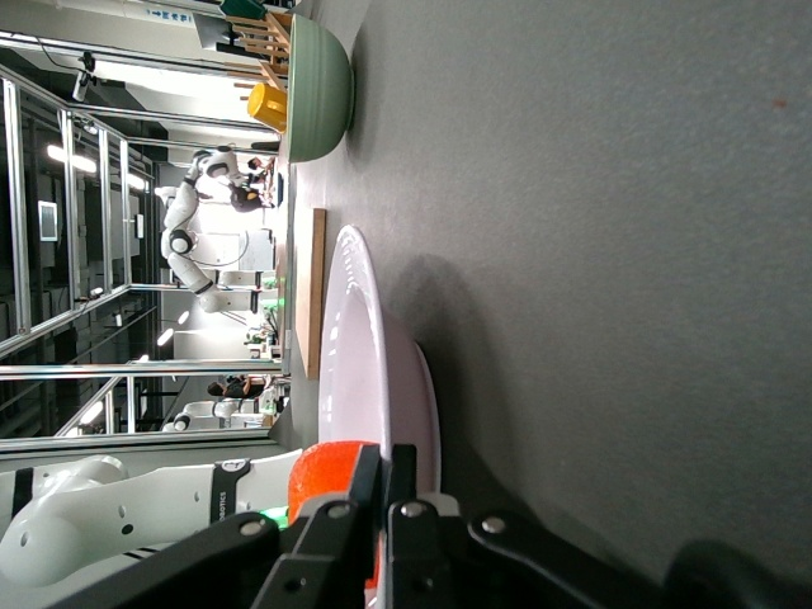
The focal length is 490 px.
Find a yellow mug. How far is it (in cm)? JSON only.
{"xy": [267, 100], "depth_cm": 87.5}
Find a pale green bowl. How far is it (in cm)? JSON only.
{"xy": [320, 79], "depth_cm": 41.7}
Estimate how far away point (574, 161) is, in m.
0.12
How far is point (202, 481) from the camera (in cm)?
74.7
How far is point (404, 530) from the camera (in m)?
0.11
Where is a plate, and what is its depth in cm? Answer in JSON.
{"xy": [390, 402], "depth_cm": 16.3}
